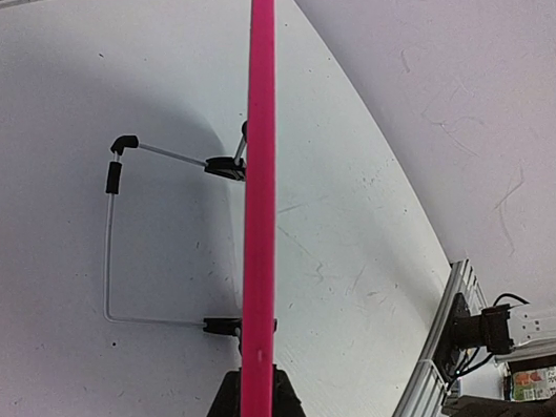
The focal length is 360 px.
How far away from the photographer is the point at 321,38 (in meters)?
0.688

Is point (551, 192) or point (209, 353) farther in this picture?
point (551, 192)

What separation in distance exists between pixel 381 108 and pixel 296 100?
0.247 m

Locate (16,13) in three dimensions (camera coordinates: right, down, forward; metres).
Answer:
(-0.273, -0.205, 0.265)

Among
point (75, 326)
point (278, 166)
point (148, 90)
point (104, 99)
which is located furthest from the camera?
point (278, 166)

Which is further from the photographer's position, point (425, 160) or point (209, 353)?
point (425, 160)

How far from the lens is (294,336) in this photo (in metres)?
0.384

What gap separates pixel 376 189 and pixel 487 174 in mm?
250

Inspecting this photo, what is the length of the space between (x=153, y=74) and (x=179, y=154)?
0.103 metres

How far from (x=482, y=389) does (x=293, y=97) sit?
2.514ft

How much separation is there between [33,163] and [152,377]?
0.688 ft

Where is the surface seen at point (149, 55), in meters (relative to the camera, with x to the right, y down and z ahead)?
(-0.147, -0.178, 0.369)

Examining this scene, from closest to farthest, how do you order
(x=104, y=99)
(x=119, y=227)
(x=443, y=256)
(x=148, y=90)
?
(x=119, y=227) → (x=104, y=99) → (x=148, y=90) → (x=443, y=256)

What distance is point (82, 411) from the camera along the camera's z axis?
0.219 metres

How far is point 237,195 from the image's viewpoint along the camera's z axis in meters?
0.392

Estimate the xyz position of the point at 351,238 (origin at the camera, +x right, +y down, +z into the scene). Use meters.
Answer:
(0.106, 0.044, 0.509)

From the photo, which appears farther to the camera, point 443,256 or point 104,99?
point 443,256

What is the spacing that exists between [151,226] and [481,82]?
602mm

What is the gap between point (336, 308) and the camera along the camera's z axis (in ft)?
1.455

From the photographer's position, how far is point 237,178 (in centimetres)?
38.3

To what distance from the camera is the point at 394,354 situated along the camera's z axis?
0.500 metres

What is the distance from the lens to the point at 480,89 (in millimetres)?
566

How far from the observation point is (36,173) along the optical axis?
252 mm
